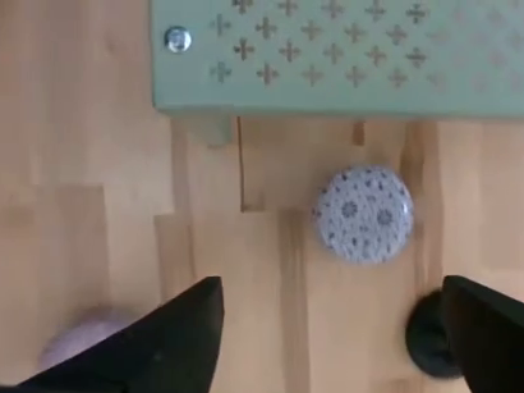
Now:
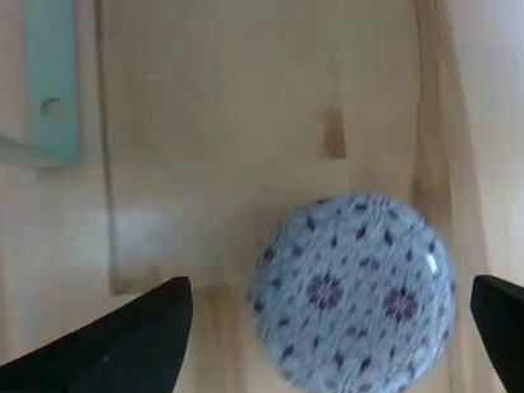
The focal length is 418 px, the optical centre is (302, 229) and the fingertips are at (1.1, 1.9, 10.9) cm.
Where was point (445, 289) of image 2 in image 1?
[408, 213]
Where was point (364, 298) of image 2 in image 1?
[367, 214]
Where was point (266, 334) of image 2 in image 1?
[322, 227]
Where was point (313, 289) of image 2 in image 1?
[344, 208]
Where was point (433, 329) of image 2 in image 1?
[400, 231]
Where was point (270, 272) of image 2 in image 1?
[324, 198]
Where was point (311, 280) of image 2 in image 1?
[343, 204]
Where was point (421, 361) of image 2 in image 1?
[393, 245]
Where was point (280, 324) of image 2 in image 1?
[329, 222]
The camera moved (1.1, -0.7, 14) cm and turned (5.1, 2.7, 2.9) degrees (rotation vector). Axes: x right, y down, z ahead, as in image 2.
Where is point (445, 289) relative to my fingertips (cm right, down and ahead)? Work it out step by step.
Same point in image 1: (408, 213)
Lens distortion: small
Without the rotation = (408, 213) rotated by (-5.1, -2.7, -2.9) degrees = (387, 245)
Parallax in x = 387 − 445 = -58 px
Pixels from centre = 387 − 302 = 85 px
Depth = (focal length × move right − pixels from centre × move ahead) / parallax = (418 × 1.1 − 85 × 14) / (-58) = (459.8 − 1190) / (-58) = -730.2 / (-58) = 12.6 cm
Right of the camera = (x − centre x) × depth / focal length = (445 − 302) × 12.6 / 418 = 4.3 cm
Down from the camera = (y − centre y) × depth / focal length = (289 − 229) × 12.6 / 418 = 1.8 cm
From the fingertips = (right, down, depth) − fingertips = (4.3, 1.8, 12.6) − (1.1, 1.9, 10.9) = (3.2, -0.1, 1.7) cm
Between the fingers? no
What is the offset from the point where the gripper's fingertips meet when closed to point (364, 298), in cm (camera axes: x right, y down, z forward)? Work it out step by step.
Same point in image 1: (367, 214)
Lens distortion: small
Without the rotation = (367, 214) rotated by (-5.1, -2.7, -2.9) degrees = (347, 248)
Parallax in y = 248 − 298 = -50 px
Pixels from centre = 248 − 229 = 19 px
Depth = (focal length × move down − pixels from centre × move ahead) / parallax = (418 × (-0.7) − 19 × 14) / (-50) = (-292.6 − 266) / (-50) = -558.6 / (-50) = 11.2 cm
Right of the camera = (x − centre x) × depth / focal length = (364 − 302) × 11.2 / 418 = 1.7 cm
Down from the camera = (y − centre y) × depth / focal length = (298 − 229) × 11.2 / 418 = 1.8 cm
From the fingertips = (right, down, depth) − fingertips = (1.7, 1.8, 11.2) − (1.1, 1.9, 10.9) = (0.6, -0.1, 0.3) cm
Between the fingers? yes
